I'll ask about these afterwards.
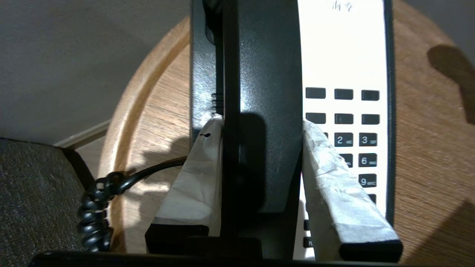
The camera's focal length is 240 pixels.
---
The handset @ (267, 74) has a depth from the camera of 10 centimeters.
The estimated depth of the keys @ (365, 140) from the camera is 17 centimeters.
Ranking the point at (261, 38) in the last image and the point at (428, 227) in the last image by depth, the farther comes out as the point at (428, 227) in the last image.
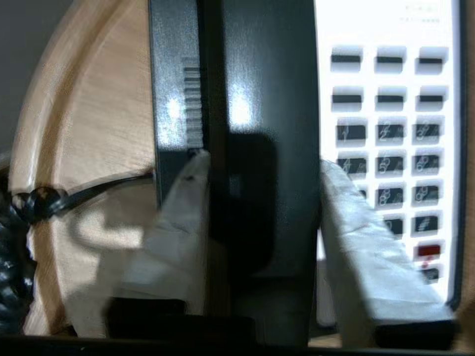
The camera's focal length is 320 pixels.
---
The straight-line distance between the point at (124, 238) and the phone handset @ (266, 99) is 10 centimeters.
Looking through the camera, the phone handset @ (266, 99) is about 10 centimeters away.
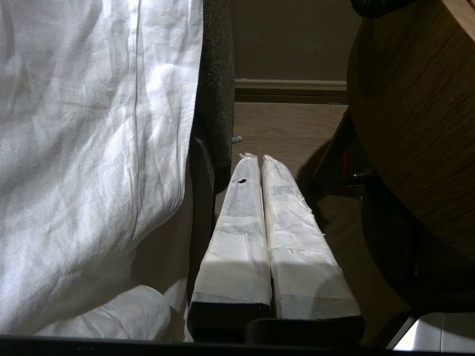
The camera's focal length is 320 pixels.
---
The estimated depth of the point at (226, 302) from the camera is 7 centimeters.
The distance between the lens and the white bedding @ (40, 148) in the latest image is 13 centimeters.
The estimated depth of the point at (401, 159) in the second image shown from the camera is 15 centimeters.
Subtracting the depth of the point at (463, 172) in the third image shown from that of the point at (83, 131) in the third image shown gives -6 centimeters.
